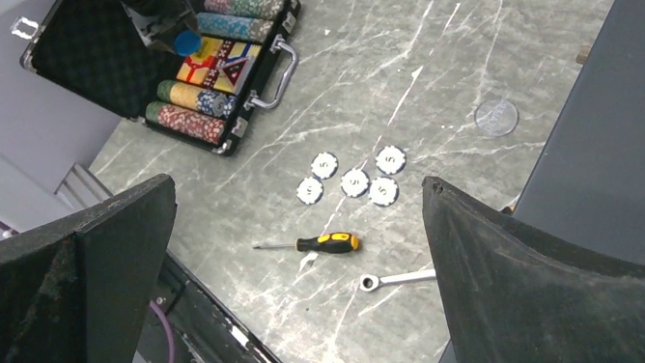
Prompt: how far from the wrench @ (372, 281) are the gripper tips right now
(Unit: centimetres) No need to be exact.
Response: about 41 centimetres

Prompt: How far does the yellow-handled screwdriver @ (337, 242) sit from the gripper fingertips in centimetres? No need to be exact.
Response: about 40 centimetres

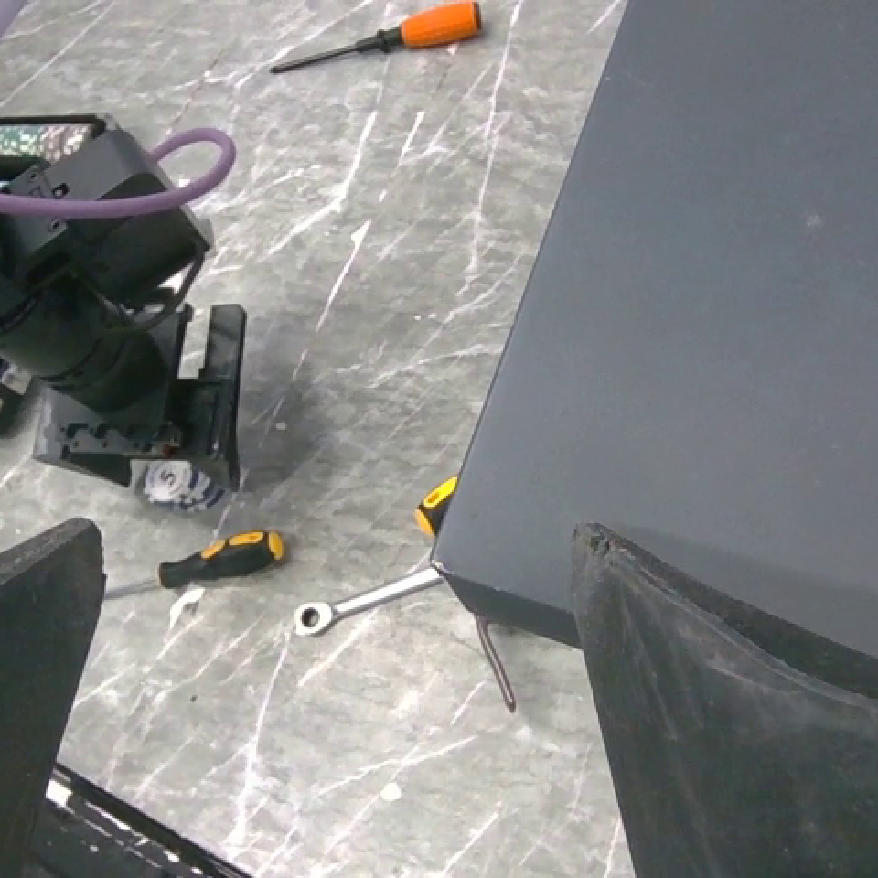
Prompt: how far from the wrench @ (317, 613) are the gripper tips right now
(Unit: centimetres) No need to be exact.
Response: about 35 centimetres

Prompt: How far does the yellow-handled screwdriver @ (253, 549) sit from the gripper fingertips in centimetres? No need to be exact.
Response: about 35 centimetres

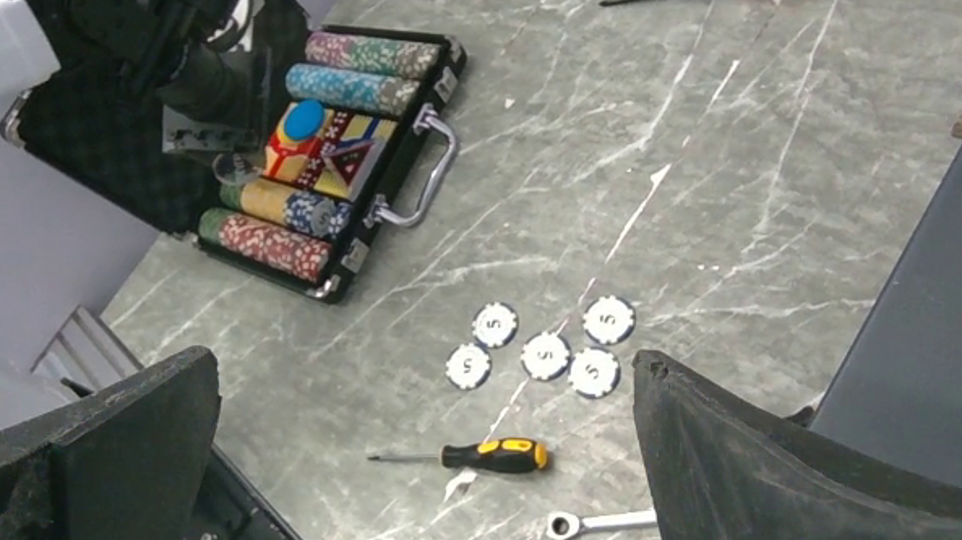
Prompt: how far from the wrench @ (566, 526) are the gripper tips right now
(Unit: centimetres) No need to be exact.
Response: about 40 centimetres

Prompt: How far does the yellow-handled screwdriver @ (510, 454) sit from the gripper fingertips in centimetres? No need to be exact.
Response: about 39 centimetres

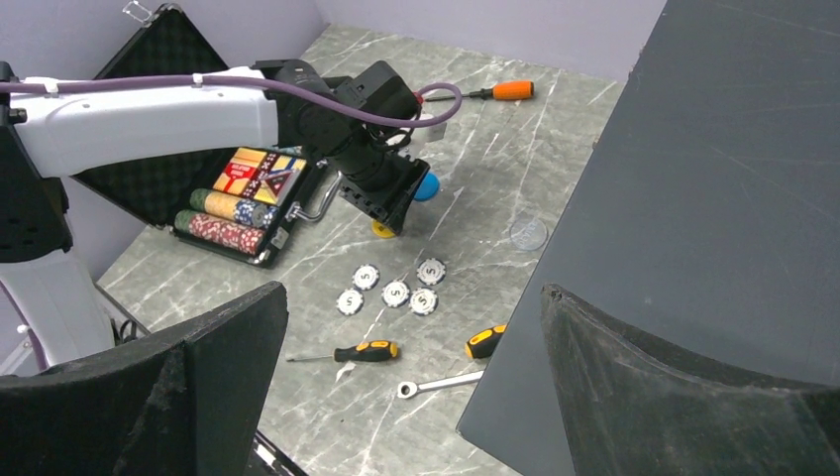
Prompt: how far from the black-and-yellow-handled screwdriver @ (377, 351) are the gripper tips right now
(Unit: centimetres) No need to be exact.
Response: about 41 centimetres

